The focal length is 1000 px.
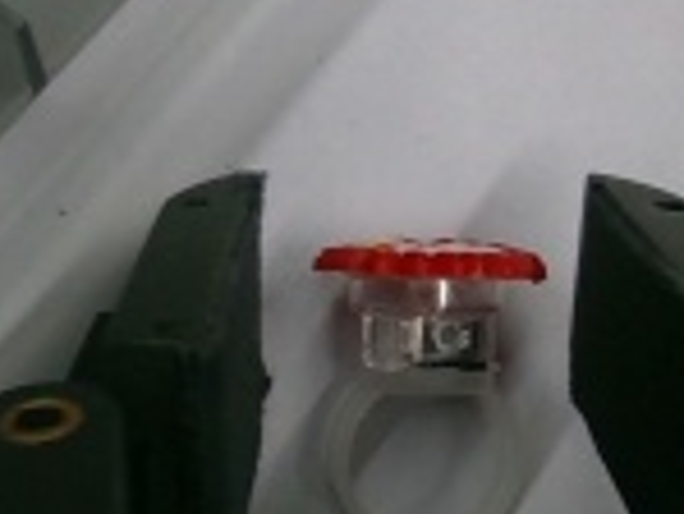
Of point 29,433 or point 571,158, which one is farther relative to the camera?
point 571,158

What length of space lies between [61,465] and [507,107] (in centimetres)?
8.1

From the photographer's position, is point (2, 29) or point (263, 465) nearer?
point (2, 29)

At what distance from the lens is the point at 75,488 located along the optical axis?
0.204ft

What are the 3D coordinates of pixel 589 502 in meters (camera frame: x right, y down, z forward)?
(0.028, 0.028, 0.115)

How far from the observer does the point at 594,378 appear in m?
0.09

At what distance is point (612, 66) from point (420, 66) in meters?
0.03

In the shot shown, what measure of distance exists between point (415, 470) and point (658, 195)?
43 millimetres

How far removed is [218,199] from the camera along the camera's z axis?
0.09 meters

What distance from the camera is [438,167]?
124 mm

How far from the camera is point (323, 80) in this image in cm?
12.5

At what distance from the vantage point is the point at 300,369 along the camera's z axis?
11.5cm

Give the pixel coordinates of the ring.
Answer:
[420,263]

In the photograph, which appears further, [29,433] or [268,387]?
[268,387]

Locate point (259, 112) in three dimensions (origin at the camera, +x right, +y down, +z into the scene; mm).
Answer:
(-10, -18, 123)

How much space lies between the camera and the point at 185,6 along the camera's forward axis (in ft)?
0.41

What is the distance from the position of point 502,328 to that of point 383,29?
4.1 centimetres

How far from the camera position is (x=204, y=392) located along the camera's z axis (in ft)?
0.23
